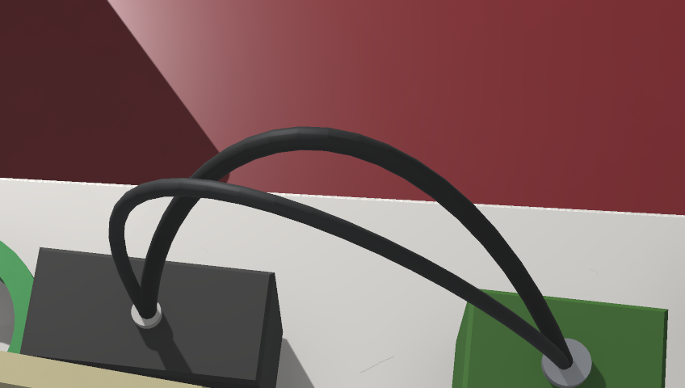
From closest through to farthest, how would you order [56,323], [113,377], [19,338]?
[113,377]
[56,323]
[19,338]

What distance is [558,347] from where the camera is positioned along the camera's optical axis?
648 millimetres

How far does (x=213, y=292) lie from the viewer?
0.677m

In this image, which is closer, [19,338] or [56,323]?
[56,323]

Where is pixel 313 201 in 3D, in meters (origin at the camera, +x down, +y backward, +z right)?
(0.004, -0.805, -0.015)

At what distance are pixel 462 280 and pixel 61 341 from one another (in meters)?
0.219

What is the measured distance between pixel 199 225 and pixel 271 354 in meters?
0.109

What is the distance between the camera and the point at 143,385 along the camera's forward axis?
21.57 inches

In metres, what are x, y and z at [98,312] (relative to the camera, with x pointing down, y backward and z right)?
(0.052, -0.674, -0.106)

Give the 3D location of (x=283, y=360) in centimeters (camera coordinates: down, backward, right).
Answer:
(8.3, -77.6, -3.0)

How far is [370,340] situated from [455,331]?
43 mm

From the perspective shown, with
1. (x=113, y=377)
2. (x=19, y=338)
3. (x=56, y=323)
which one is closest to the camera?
(x=113, y=377)

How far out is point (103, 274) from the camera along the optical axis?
68.0 centimetres

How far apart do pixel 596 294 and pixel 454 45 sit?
84.6cm

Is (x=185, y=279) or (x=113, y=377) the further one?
(x=185, y=279)

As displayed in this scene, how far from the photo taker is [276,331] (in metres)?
0.734

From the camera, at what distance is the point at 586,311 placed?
68.2 cm

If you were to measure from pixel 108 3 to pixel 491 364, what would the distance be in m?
1.037

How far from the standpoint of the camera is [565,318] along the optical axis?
0.681 meters

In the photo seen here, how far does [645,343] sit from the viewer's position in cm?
67.8

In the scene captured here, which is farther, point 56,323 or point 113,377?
point 56,323

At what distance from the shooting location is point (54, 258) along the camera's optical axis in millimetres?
683

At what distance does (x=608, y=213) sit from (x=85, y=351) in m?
0.289
